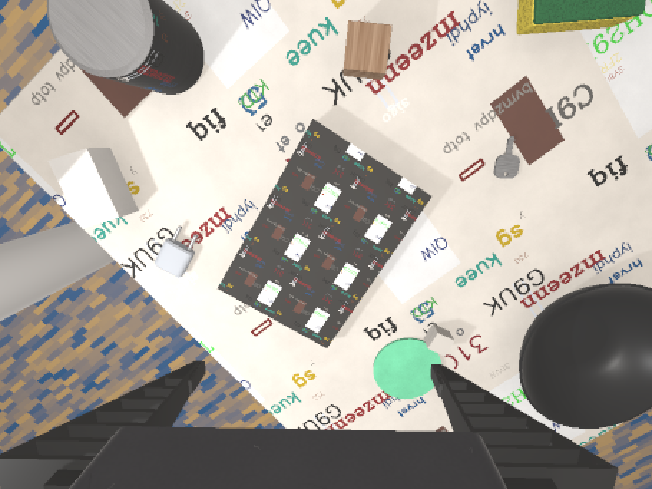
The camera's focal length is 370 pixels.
**What's the camera's distance to the cube at pixel column 439, row 340, in centimeters?**
41.7

**distance from camera to the block at pixel column 367, row 49, in centimeters?**
32.7

**Distance from the block at pixel column 367, row 49 to point column 526, row 240, in centimeters?**
26.3

**depth from camera for the can at pixel column 125, row 33
Use centimeters.**
26.6

**Tell me the distance from the camera to the charger at pixel column 175, row 255. Use centimeters.**
41.0

**distance camera the key at pixel column 507, row 162
Use centimeters.**
38.1

